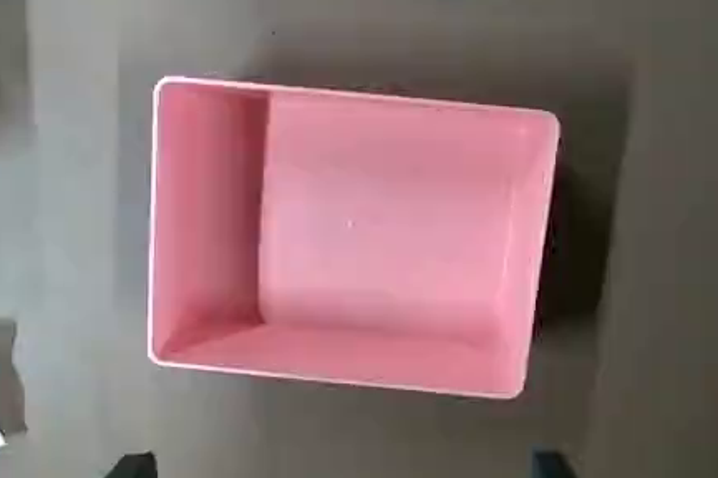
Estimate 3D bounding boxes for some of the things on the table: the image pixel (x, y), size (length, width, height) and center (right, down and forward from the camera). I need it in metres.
1. pink plastic bin: [304, 234]; [0.324, 0.244, 0.093]; [-0.007, -0.006, 0.579] m

